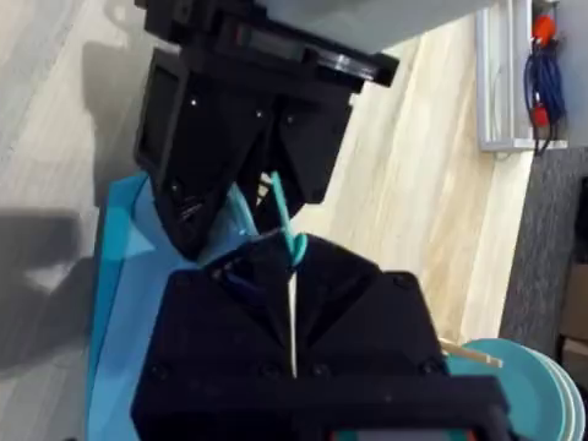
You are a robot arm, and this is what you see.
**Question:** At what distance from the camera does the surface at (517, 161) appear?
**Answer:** 58 cm.

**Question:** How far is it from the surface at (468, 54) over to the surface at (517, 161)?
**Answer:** 16 cm.

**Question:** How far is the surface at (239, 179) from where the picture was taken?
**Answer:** 20 cm.

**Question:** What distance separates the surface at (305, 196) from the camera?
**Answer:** 22 cm.

